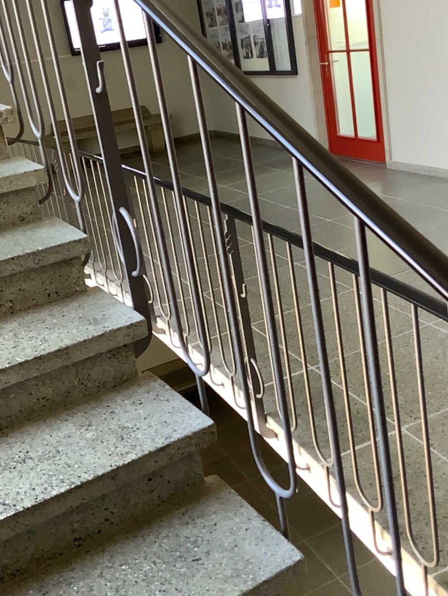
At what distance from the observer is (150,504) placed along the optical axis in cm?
164

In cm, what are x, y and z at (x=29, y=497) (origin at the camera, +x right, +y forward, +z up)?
(-37, 148, -38)

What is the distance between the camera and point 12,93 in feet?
8.01

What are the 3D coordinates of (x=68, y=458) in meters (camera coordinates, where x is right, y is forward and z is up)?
(-0.32, 1.58, -0.33)

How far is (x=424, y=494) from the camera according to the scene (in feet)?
6.64

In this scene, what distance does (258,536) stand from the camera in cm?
150

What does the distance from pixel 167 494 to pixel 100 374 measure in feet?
1.13

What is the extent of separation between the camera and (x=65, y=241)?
2.01 metres

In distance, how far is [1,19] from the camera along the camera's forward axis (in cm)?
232

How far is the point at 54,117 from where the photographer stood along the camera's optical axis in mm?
2061

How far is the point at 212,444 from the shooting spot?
5.41 feet

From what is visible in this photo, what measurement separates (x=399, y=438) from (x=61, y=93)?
4.26ft

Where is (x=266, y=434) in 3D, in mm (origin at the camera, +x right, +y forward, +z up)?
(176, 3151, -566)

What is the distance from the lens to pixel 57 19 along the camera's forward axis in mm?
1827
